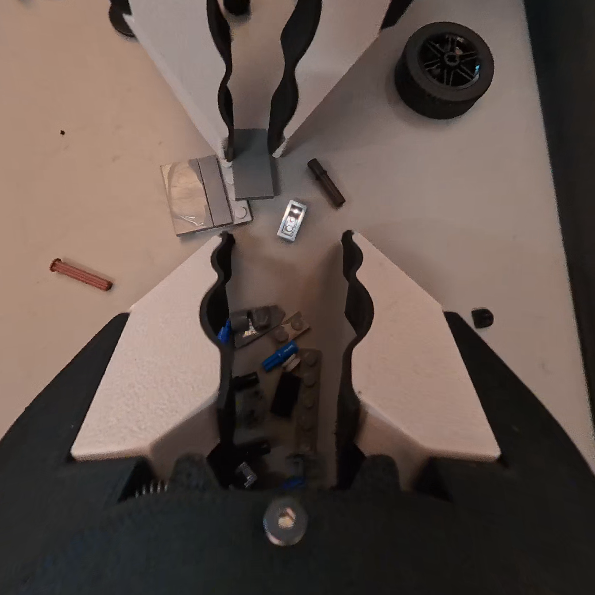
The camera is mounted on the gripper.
depth from camera for the point at (280, 156)
(Unit: m)
~0.159 m

How far off is the point at (66, 67) from whoever took this picture in m?
~0.154 m

camera to the point at (479, 363) distance pls
(Unit: m)
~0.080 m

Please report the distance between the lens and the point at (505, 237). (Unit: m)
~0.166 m

How far into the scene is the point at (11, 270), counting from the camera in m?
~0.142 m

What's the depth to the point at (5, 459) in m?
~0.061 m

I'm wondering how far the point at (11, 270) is from the point at (530, 185). (Unit: m)
~0.234 m

